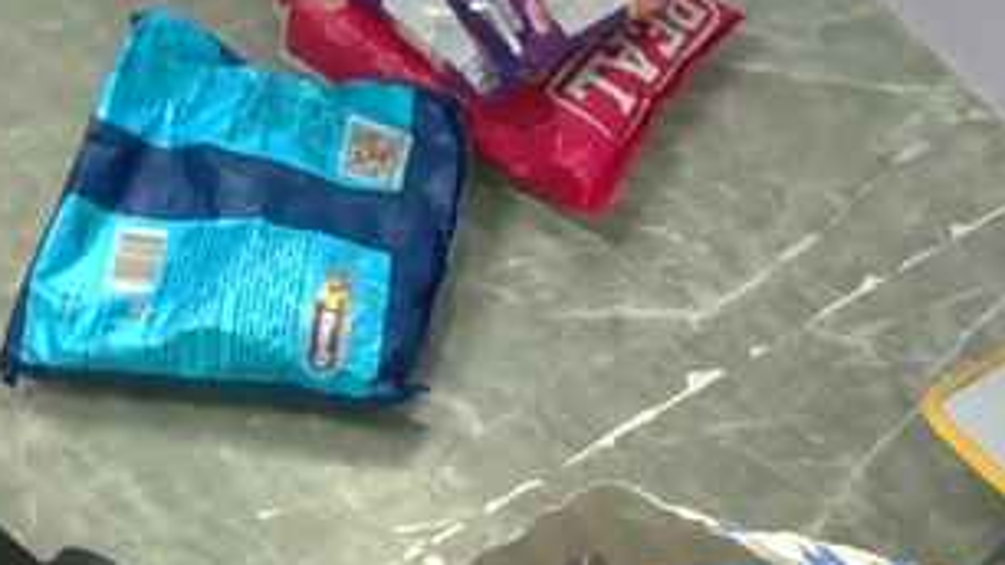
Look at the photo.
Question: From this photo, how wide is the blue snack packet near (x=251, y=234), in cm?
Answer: 16.4

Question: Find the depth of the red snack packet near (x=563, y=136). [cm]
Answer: 64.5

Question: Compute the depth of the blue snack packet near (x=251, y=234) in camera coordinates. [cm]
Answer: 56.1

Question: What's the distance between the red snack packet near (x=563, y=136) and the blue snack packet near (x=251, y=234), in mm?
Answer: 166

